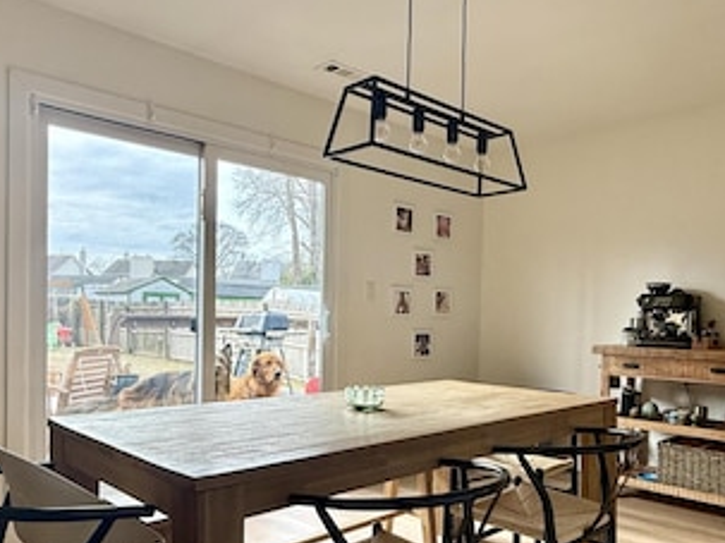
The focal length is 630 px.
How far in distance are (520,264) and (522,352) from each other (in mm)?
692

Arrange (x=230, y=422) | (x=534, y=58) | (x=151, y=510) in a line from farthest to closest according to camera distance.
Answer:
(x=534, y=58) > (x=230, y=422) > (x=151, y=510)

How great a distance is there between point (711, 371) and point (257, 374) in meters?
2.58

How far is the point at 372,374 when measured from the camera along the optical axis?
4265 mm

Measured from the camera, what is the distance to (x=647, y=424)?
11.8ft

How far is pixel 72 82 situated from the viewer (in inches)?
119

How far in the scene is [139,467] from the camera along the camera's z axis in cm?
143

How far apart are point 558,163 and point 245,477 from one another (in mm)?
3996

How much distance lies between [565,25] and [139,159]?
217cm

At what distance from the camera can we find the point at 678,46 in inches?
125

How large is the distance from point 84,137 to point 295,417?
6.24 feet

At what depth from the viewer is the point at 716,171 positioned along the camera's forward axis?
3877mm

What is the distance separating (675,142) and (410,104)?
2749 mm

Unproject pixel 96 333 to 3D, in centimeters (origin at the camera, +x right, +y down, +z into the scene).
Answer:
(-128, 32, 308)

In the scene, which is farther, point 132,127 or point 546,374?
point 546,374

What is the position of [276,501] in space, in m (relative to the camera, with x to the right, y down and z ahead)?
(-0.19, 0.53, 1.39)

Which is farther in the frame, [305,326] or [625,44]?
[305,326]

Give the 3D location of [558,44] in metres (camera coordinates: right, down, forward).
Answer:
(0.99, -1.11, 3.20)

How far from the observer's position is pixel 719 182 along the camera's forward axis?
12.7ft

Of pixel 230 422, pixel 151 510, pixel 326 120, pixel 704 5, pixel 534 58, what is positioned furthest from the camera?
pixel 326 120

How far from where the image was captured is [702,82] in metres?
3.60

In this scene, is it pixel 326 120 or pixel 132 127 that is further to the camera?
pixel 326 120

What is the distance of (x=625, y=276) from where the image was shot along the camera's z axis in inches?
167
